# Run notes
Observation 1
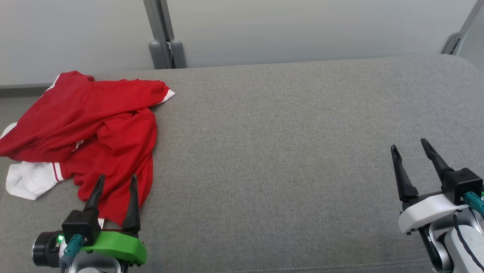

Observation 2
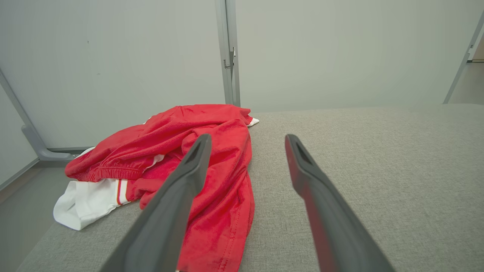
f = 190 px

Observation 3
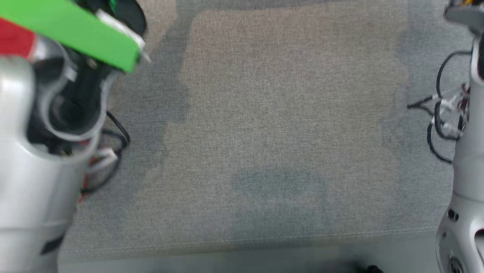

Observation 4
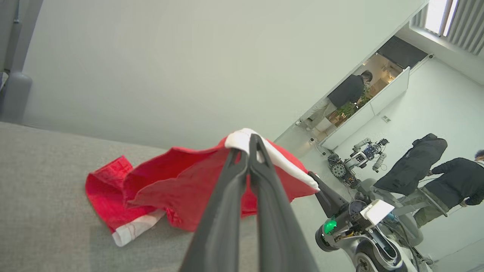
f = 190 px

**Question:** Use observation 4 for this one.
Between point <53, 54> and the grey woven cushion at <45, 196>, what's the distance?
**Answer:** Around 34 cm, point to point.

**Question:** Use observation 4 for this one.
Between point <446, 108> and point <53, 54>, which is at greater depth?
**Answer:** It's point <446, 108>.

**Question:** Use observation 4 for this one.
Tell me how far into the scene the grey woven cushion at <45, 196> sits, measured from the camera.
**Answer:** Estimated at 18 cm.

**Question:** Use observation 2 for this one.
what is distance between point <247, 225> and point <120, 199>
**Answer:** Straight line: 18 cm.

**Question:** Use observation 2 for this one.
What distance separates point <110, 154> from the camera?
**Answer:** Around 28 cm.

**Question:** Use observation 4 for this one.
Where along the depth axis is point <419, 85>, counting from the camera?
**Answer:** Somewhere near 279 cm.

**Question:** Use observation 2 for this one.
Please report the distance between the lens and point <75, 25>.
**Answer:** It's about 62 cm away.

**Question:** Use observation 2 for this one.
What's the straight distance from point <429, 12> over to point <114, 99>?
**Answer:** Around 123 cm.

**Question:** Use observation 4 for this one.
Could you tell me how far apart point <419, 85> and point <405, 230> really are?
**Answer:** Looks like 256 cm.

